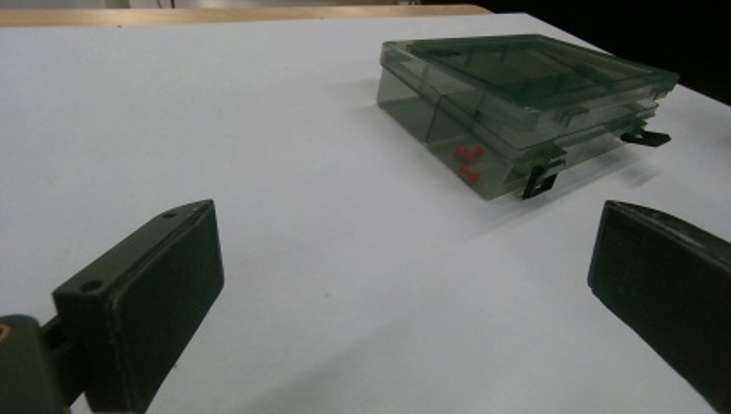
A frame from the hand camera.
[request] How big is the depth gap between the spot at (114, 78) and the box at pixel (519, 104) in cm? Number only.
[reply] 5.7
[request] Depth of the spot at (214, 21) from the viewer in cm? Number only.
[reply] 41.1
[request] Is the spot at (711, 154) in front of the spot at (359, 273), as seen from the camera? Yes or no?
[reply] no
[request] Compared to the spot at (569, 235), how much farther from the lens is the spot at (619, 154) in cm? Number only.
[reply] 9.3
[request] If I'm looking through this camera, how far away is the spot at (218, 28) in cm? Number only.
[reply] 36.2
